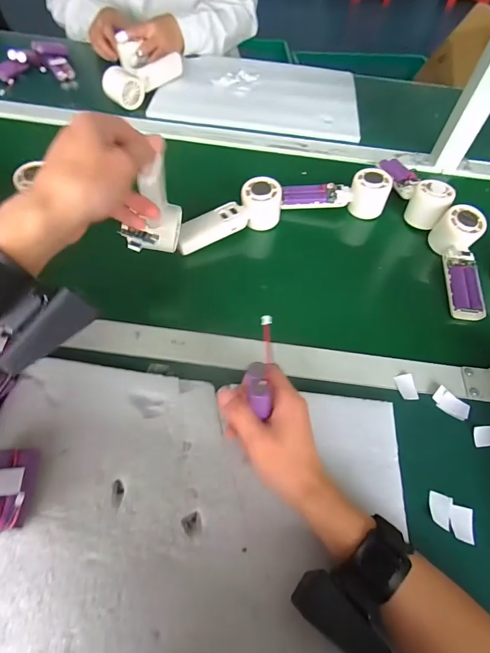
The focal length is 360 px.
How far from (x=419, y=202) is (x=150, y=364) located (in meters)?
0.453

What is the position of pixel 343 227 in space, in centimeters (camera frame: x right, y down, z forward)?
(16.0, -16.1, 58.9)

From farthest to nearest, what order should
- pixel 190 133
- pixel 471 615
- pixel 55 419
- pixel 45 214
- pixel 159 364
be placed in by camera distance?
pixel 190 133
pixel 159 364
pixel 55 419
pixel 471 615
pixel 45 214

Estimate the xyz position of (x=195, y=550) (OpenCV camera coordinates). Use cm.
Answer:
(-4.2, 19.3, 31.0)

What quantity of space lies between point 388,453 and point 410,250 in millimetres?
365

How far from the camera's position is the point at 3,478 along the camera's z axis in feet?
1.024

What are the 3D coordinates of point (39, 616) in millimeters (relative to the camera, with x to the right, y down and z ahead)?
(-159, 225, 280)

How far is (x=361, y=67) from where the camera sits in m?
1.543

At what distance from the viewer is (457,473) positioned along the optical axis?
362 millimetres

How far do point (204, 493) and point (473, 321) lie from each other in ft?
1.313

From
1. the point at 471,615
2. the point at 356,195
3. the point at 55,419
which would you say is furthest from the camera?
the point at 356,195

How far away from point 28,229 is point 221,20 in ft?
2.774

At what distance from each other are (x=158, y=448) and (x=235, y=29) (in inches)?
36.94

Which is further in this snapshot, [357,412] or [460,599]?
[357,412]

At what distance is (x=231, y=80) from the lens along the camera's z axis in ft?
2.468

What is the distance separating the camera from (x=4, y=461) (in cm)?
32.3

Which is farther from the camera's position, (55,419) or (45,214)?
(55,419)

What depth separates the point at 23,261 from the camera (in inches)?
8.93

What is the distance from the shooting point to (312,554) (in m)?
0.301

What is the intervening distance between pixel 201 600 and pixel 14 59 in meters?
0.958

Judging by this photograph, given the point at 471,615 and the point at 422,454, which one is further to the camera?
the point at 422,454

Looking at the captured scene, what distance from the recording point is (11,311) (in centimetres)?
23.1

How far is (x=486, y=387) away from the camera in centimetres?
41.6
